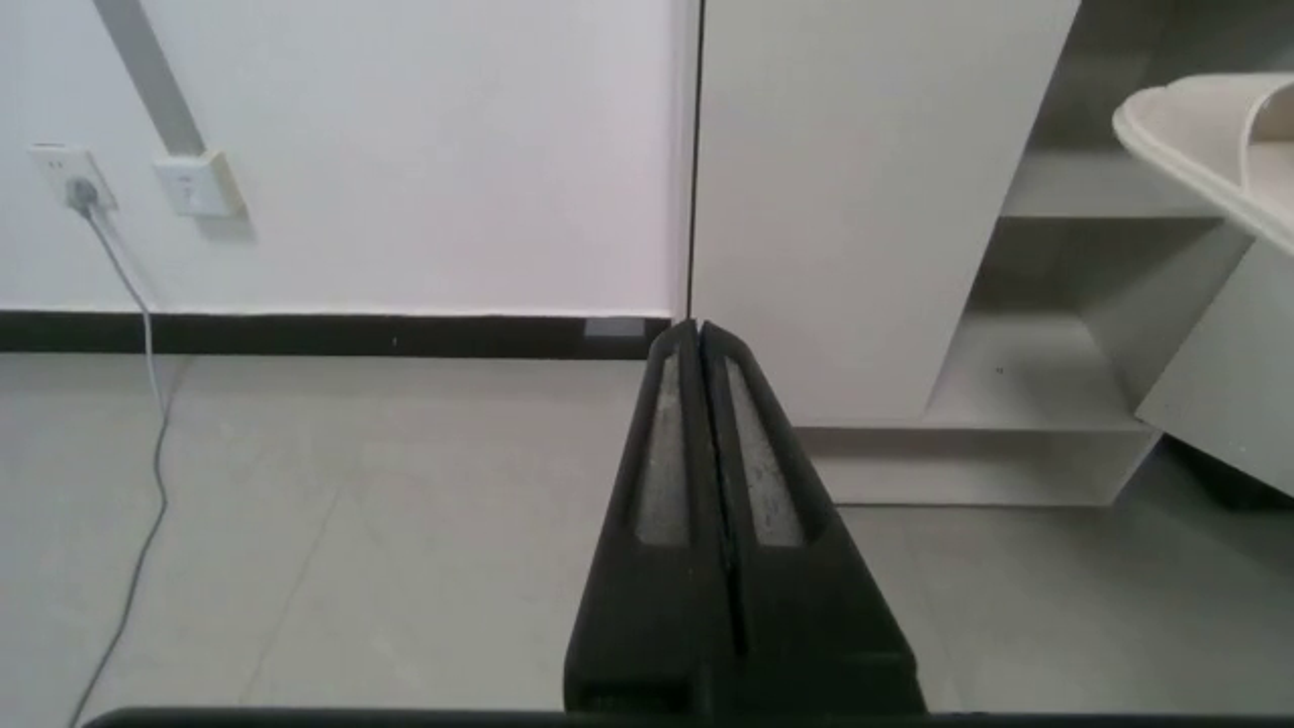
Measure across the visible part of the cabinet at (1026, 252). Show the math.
True span ≈ 47.5 cm
Endpoints: (694, 252), (1246, 252)
Apparent span = 1246 − 694 = 552 px
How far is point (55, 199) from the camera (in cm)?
82.5
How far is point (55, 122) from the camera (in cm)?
76.7
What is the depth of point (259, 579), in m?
0.718
